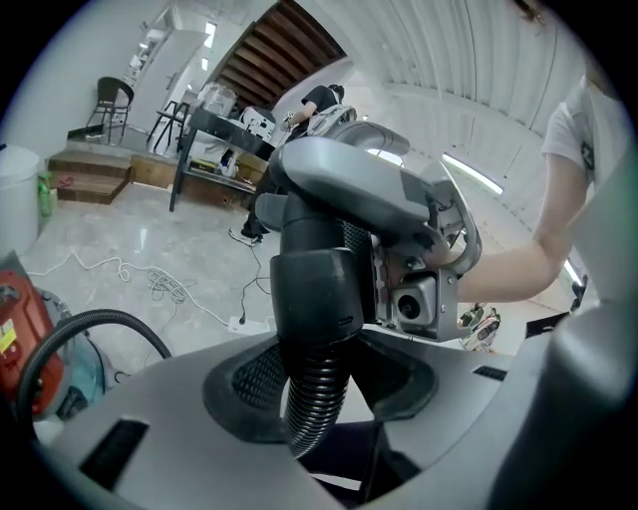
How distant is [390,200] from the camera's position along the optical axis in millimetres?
79

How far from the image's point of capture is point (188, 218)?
3.541ft

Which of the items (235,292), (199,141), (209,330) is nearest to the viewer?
(209,330)

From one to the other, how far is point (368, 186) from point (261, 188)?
1.331m

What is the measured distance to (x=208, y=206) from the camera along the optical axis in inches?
55.47

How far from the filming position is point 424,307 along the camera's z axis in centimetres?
10.5

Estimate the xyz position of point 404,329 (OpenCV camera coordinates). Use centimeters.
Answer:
(8.1, 6.8, 12.4)

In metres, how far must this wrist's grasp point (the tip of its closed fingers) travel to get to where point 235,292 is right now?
0.944

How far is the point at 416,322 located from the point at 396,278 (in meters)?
0.043

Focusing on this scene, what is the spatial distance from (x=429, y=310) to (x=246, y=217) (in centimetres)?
196.8

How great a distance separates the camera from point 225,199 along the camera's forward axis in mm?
1659

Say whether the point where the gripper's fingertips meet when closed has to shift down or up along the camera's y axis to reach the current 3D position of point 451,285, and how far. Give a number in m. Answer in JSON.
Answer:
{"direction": "up", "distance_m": 0.029}

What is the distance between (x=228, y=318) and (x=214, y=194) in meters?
1.551

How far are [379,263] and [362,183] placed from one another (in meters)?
0.086

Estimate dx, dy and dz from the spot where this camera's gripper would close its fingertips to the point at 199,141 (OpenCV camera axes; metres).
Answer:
(-1.552, -1.567, 1.266)

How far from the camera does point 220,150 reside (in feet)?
5.563

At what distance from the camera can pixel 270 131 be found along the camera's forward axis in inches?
80.86

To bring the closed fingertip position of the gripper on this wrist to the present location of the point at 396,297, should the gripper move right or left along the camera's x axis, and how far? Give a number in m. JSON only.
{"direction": "right", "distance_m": 0.060}

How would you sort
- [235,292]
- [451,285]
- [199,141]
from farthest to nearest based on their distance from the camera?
[199,141] > [235,292] > [451,285]

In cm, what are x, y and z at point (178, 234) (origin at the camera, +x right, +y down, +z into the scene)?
(-104.2, -17.2, 88.9)

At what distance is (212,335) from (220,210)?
1.413 metres

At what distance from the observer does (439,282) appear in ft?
0.343

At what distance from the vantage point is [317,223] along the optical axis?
0.096m

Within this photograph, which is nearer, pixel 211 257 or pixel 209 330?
pixel 209 330

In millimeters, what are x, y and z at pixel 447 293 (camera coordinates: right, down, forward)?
(110, 31, 104)

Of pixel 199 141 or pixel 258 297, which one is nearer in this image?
pixel 258 297
